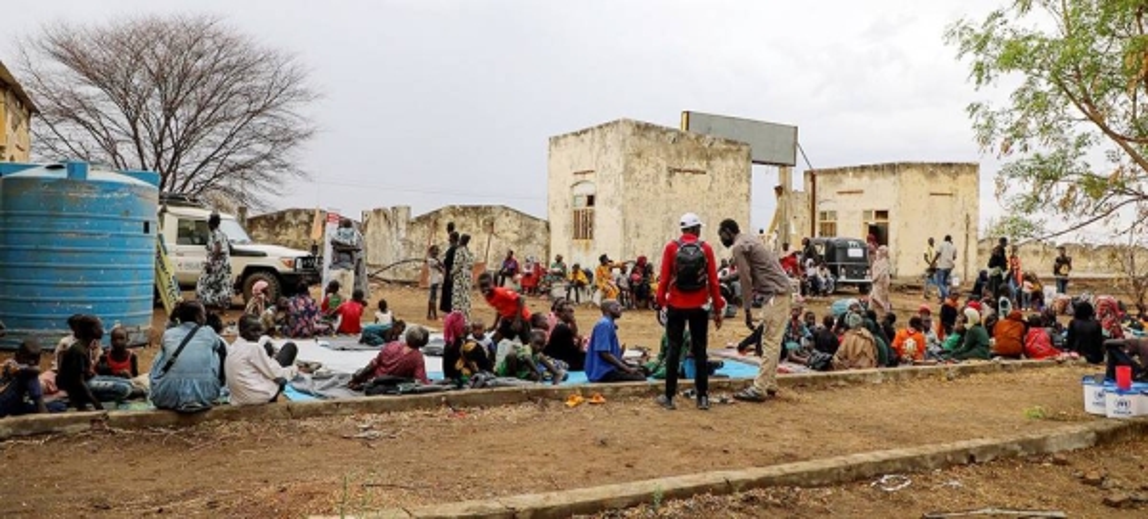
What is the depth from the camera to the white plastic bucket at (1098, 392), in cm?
725.8
